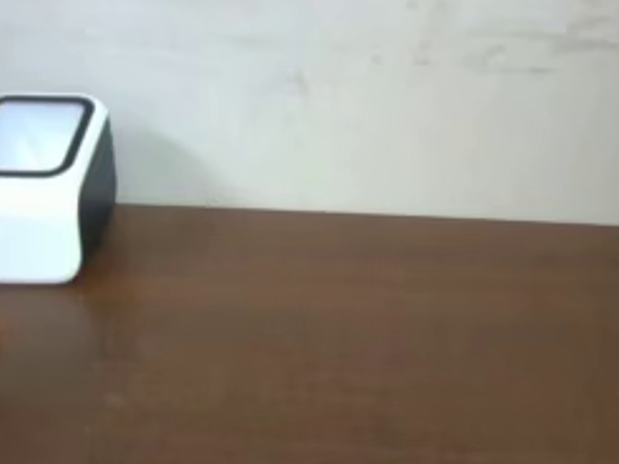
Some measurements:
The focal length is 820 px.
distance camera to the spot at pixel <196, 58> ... 60.8 centimetres
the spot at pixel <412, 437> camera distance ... 38.2 centimetres
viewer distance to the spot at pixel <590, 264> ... 55.0 centimetres
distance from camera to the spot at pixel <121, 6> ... 60.0 centimetres
